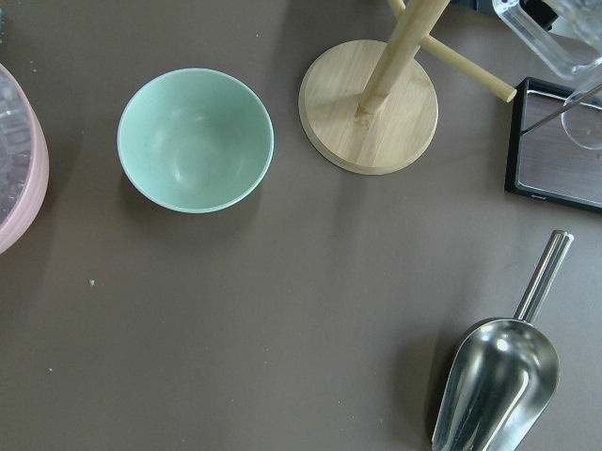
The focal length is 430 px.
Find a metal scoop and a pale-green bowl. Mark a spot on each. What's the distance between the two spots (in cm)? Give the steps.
Metal scoop: pixel (502, 381), depth ≈ 40.9 cm
Pale-green bowl: pixel (195, 133), depth ≈ 43.0 cm
Gap across the image ≈ 37.8 cm
Depth gap = 43.0 − 40.9 = 2.1 cm
Total distance = √(gap across the image² + depth gap²) = √(37.8² + 2.1²) = 37.9 cm
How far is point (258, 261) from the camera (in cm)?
42.4
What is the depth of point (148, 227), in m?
0.418
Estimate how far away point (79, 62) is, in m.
0.441
